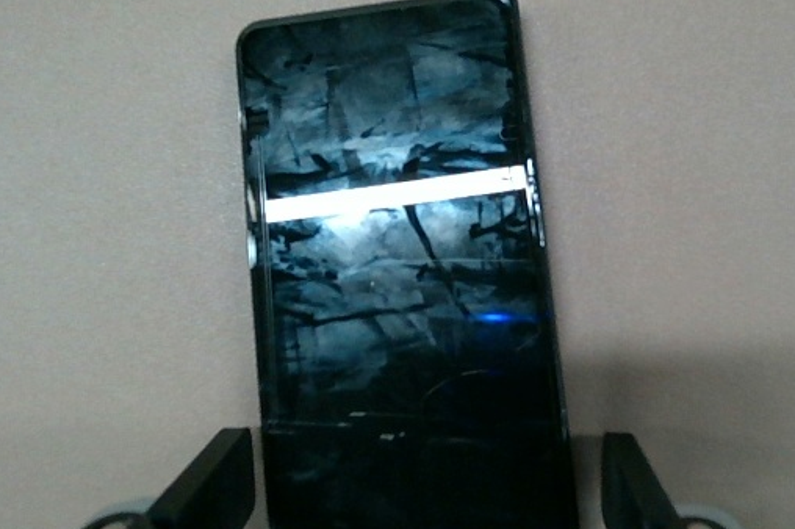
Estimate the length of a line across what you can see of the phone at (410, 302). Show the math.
Physical size ≈ 7.1 cm
Endpoints: (254, 314), (549, 293)
Apparent size = √((549 − 254)² + (314 − 293)²) = 296 px
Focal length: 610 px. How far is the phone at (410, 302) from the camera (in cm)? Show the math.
Distance from the camera = focal length × physical size ÷ apparent size = 610 × 7.1 ÷ 296 = 14.6 cm
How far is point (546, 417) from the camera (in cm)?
13.8
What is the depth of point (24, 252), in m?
0.163
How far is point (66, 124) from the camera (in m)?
0.166
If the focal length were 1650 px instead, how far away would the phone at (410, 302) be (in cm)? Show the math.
Distance from the camera = focal length × physical size ÷ apparent size = 1650 × 7.1 ÷ 296 = 39.6 cm
